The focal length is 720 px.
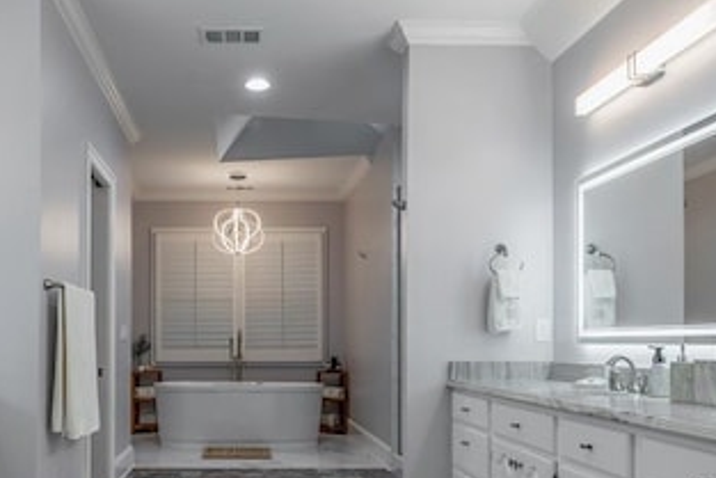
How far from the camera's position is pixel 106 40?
3.89 metres

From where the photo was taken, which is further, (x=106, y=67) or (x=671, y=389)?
(x=106, y=67)

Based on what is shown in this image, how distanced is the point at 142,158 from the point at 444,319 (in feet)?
12.0

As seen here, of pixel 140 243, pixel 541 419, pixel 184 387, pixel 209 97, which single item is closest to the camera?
pixel 541 419

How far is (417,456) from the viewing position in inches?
148

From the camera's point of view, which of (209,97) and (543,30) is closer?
(543,30)

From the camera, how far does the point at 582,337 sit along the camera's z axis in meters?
3.71

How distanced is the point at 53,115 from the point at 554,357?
9.20 feet

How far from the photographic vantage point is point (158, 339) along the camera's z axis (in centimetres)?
798

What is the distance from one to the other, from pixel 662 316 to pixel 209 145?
4000 millimetres

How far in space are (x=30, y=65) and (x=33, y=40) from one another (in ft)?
0.36

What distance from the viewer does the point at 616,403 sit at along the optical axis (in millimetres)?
2533

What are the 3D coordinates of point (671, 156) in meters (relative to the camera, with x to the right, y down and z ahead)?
(1.22, -0.30, 3.16)

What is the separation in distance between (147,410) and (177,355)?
72cm

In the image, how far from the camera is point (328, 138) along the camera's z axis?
6.55 metres

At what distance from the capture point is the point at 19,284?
2904 millimetres

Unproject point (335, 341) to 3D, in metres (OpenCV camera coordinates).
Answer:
(-0.29, 1.21, 8.33)

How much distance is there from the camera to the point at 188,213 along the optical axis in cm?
825

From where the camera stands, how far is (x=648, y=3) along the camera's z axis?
11.1ft

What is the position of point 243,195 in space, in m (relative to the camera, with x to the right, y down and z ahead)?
(-1.33, -0.48, 8.22)

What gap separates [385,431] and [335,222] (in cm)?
320

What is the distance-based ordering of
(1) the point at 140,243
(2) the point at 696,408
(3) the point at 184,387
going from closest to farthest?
(2) the point at 696,408, (3) the point at 184,387, (1) the point at 140,243

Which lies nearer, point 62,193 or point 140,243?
point 62,193
